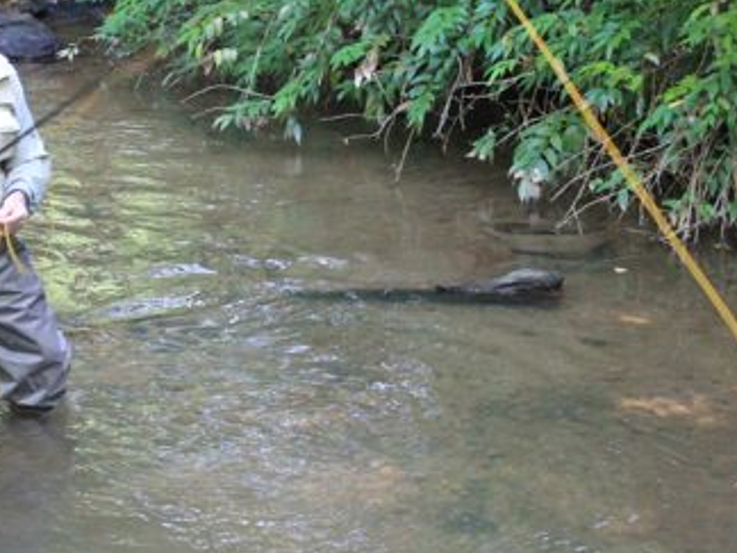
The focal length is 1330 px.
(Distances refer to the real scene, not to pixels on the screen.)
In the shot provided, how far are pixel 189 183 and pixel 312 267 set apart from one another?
69.0 inches

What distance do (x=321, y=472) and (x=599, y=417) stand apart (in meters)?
1.11

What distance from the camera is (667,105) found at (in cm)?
684

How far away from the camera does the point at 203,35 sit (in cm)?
894

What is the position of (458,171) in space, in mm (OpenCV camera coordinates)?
(549, -654, 8358)

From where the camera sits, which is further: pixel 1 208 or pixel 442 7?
pixel 442 7

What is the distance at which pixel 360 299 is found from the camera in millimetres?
6216

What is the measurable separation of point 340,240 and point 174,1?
343cm

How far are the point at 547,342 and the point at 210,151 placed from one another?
12.3ft

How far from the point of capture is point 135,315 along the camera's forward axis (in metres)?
5.93

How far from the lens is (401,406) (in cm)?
513

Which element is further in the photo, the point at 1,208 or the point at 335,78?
the point at 335,78

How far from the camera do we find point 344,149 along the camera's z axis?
8960mm

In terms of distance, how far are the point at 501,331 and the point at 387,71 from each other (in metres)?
2.87

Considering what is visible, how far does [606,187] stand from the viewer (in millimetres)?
7183

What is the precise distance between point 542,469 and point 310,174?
13.3 ft

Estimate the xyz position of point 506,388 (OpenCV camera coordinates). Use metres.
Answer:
(0.52, 0.42, 5.31)

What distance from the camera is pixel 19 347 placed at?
4.69m

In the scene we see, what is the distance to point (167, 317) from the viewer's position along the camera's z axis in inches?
233

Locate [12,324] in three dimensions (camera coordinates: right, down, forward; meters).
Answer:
(-1.26, 0.17, 4.62)

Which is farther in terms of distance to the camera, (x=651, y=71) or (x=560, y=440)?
(x=651, y=71)

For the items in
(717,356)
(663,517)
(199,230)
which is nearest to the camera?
(663,517)

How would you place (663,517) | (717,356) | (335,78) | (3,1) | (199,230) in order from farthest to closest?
(3,1) → (335,78) → (199,230) → (717,356) → (663,517)
